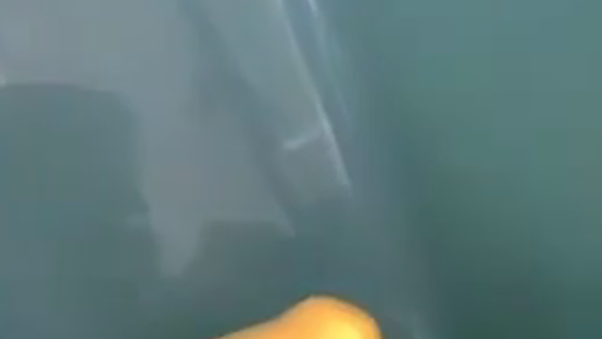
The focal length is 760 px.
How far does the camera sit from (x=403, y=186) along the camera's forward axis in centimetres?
13.0

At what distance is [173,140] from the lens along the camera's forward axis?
0.122m

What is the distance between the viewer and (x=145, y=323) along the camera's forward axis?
120 mm

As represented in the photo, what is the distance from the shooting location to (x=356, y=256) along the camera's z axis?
0.131 m

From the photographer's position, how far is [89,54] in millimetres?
117

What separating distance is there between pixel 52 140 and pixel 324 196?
46 millimetres

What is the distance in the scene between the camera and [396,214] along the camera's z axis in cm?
13.1

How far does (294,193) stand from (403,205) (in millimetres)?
18

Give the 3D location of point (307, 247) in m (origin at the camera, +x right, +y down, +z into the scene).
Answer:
(0.001, 0.013, 0.129)

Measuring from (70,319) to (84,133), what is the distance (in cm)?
3.0

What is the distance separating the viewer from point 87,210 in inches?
4.60

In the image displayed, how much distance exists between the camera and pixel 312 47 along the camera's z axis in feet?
0.424

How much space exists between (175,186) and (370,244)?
35 millimetres

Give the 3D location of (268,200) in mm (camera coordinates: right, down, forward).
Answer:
(-6, 5, 127)

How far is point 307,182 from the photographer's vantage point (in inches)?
5.07

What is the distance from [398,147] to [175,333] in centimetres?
4.8

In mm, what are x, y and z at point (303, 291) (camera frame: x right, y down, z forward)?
(0, 21, 128)

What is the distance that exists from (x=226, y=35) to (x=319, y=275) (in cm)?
4.3
